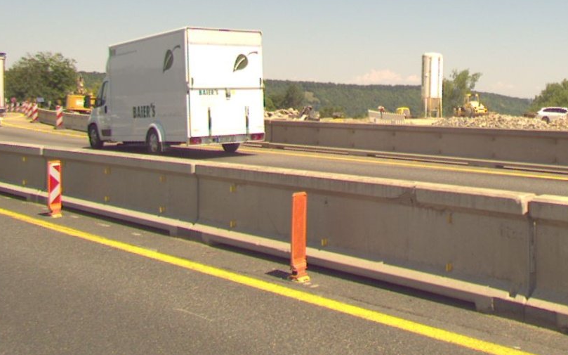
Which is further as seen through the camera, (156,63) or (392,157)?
(156,63)

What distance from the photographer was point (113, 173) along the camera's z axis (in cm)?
896

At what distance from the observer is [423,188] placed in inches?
440

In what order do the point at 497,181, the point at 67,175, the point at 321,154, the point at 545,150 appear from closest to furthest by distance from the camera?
1. the point at 67,175
2. the point at 497,181
3. the point at 545,150
4. the point at 321,154

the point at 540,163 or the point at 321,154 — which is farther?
the point at 321,154

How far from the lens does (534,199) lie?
9684mm

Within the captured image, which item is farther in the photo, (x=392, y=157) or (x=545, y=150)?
(x=392, y=157)

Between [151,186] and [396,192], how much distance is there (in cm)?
420

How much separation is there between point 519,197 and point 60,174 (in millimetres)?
6252

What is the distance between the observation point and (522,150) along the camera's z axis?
13280mm

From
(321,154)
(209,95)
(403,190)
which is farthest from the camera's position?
(321,154)

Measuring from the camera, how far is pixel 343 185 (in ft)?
39.1

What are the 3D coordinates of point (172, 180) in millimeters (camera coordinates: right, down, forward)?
(-1177, 13, 7903)

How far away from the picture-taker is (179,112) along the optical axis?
1718 centimetres

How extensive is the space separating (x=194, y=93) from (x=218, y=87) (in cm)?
59

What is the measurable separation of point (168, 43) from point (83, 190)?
839cm

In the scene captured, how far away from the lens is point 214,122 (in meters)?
16.3

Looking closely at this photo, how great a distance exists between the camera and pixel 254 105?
16883 mm

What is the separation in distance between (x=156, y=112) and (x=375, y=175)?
270 inches

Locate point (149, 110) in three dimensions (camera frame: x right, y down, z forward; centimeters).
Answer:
(-337, -169, 1845)

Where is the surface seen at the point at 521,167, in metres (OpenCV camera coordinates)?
(4.59, -0.16, 13.18)

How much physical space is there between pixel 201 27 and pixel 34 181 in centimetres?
629

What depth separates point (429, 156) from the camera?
15.3 meters
